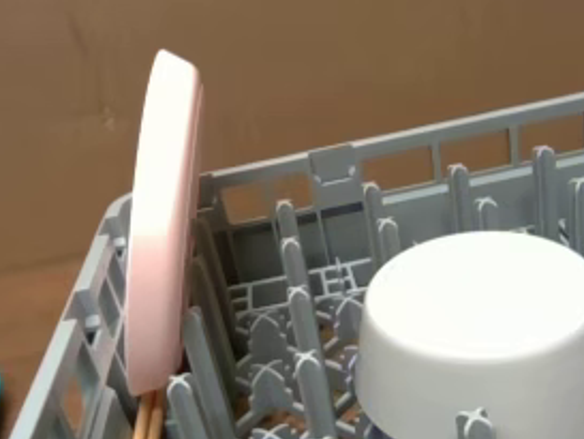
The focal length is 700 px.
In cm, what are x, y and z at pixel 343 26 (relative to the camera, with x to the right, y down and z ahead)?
(4.3, -16.4, 59.8)

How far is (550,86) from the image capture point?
2.072ft

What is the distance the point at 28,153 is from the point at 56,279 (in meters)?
0.115

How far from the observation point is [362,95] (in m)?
0.623

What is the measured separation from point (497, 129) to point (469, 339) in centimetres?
22.3

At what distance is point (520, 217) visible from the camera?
46.7 cm

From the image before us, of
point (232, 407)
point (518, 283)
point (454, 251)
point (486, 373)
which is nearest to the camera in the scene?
point (486, 373)

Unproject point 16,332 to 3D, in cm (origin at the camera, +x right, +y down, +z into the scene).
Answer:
(-21.5, 8.9, 53.1)

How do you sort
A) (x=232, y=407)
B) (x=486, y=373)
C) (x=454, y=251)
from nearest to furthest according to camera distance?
1. (x=486, y=373)
2. (x=454, y=251)
3. (x=232, y=407)

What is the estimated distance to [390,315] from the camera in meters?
0.285

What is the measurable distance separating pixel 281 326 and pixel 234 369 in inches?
1.75

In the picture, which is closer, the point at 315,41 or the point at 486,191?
the point at 486,191

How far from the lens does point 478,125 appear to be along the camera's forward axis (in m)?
0.450

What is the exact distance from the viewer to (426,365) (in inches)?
10.40

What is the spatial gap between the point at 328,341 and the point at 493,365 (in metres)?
0.164

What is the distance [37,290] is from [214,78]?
0.790 ft

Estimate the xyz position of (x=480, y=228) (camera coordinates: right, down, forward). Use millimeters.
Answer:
(122, 6, 456)

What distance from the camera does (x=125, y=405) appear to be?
1.126ft

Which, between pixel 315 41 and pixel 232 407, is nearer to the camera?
pixel 232 407

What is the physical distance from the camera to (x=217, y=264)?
0.420m

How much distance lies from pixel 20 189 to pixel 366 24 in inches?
13.38

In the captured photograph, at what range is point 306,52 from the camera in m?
0.604

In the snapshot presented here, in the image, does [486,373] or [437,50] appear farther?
[437,50]
